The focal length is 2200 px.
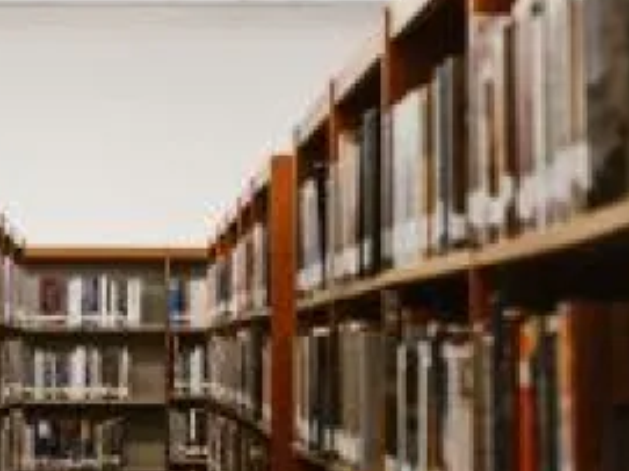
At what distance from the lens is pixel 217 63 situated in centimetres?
1188

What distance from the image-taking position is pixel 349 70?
481cm

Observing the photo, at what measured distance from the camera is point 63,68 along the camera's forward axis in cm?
1181

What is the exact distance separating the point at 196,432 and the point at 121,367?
21.1 inches

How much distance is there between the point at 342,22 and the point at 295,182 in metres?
5.67

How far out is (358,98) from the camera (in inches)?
203

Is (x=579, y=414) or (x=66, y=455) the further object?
(x=66, y=455)

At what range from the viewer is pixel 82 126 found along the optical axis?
38.8ft

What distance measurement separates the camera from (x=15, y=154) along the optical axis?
11788 millimetres

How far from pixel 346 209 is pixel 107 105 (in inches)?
288

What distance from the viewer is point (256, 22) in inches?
468

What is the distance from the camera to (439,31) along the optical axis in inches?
164

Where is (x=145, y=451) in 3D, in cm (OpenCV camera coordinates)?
(-89, 113, 1157)

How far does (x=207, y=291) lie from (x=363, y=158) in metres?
6.44

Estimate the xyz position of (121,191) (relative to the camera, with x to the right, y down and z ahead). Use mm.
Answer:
(-1043, -237, 11881)

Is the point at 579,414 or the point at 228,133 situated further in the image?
the point at 228,133

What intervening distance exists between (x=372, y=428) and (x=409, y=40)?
0.74m

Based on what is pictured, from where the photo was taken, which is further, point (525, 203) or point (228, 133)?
point (228, 133)

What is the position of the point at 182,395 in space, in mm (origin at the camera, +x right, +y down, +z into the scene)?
(-676, 817, 11259)

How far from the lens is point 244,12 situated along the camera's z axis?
1188 cm

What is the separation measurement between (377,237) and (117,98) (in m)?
7.73
